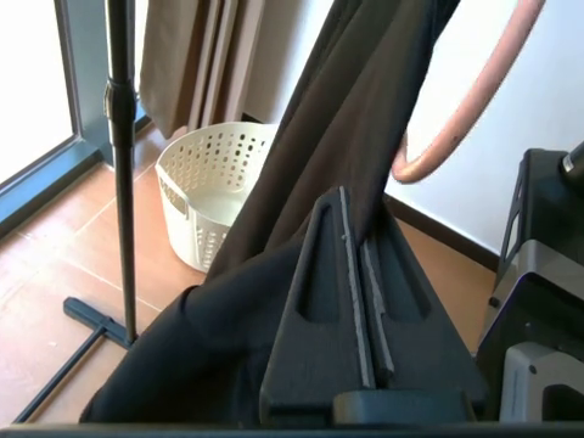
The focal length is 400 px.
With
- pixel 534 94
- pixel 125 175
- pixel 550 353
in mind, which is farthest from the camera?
pixel 534 94

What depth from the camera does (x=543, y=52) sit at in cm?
104.3

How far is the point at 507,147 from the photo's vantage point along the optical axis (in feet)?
4.11

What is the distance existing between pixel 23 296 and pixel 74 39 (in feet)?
2.34

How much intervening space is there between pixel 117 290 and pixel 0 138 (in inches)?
21.52

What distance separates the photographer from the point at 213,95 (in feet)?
4.42

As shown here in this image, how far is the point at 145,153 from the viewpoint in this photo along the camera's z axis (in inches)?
59.64

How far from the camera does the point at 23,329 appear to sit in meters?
1.04

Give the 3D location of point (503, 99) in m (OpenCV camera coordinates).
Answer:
(0.645, -0.367, 1.159)

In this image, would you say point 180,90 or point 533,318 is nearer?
point 533,318

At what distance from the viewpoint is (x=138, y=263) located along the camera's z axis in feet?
4.04

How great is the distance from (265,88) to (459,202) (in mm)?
857

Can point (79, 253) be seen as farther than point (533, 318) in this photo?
Yes

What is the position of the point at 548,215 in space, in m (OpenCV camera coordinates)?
(0.313, -0.004, 0.459)

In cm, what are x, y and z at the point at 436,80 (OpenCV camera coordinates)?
(45.2, -43.4, 120.6)

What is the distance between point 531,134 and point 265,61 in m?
0.93

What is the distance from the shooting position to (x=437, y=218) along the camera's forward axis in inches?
61.75

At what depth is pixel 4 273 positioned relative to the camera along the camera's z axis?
1107 mm

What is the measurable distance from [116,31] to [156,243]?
97.1 cm

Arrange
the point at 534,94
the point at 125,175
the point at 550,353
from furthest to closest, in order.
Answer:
the point at 534,94 > the point at 125,175 > the point at 550,353

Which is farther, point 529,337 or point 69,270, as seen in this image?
point 69,270

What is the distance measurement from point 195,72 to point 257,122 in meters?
0.38

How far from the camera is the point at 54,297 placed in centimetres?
110.2
